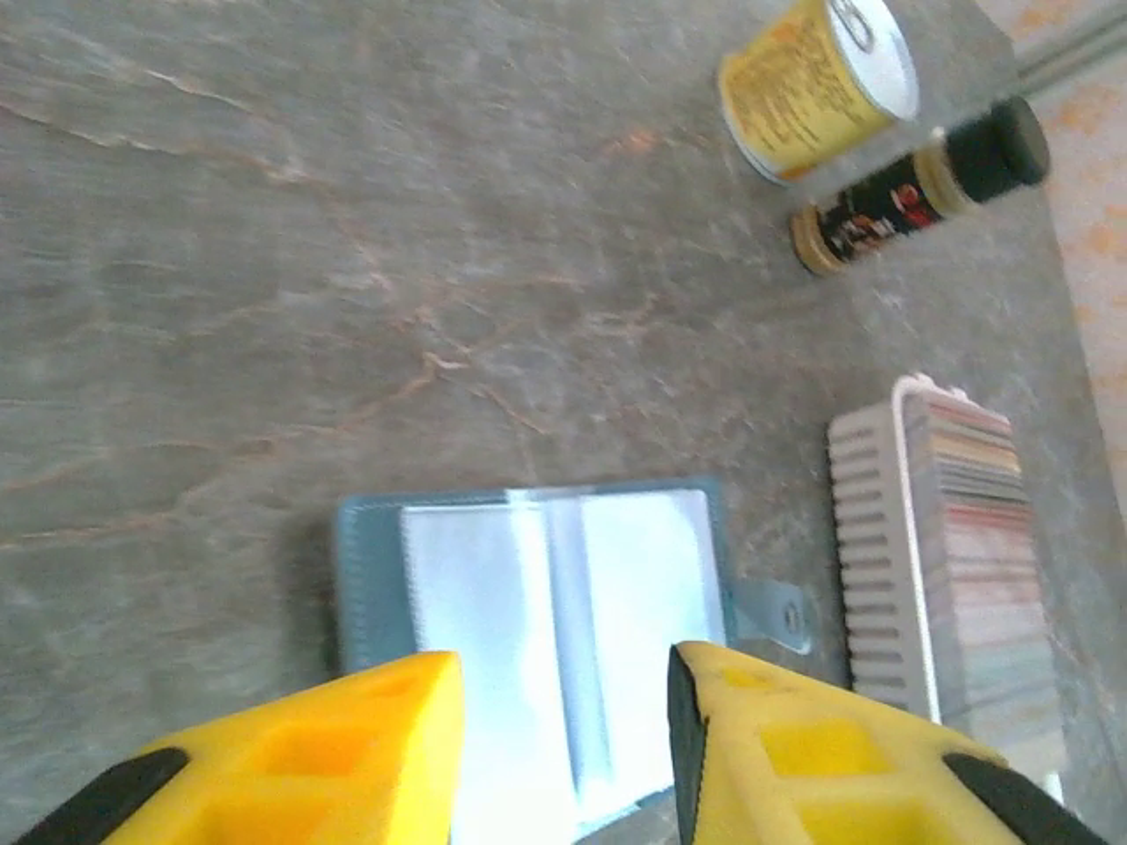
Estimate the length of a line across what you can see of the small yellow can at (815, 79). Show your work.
Actual size ~ 9.5 cm
Edge pixels: (730, 124), (903, 34)
Size in the image = sqrt((903 - 730)**2 + (124 - 34)**2) = 195 px
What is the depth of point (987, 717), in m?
0.267
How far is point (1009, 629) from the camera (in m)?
0.293
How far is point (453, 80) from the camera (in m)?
0.240
